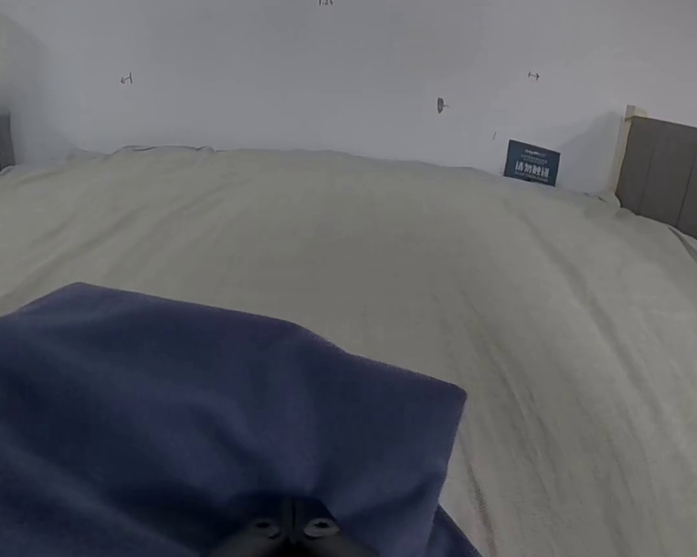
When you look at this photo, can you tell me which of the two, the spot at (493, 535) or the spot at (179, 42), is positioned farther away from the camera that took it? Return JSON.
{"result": "spot at (179, 42)"}
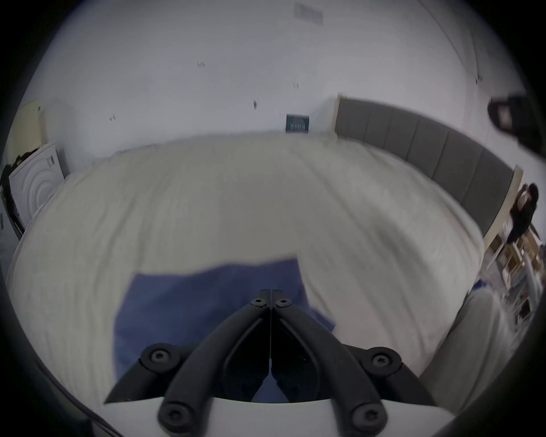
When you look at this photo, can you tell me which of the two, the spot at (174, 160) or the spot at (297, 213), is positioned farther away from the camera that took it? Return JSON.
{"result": "spot at (174, 160)"}
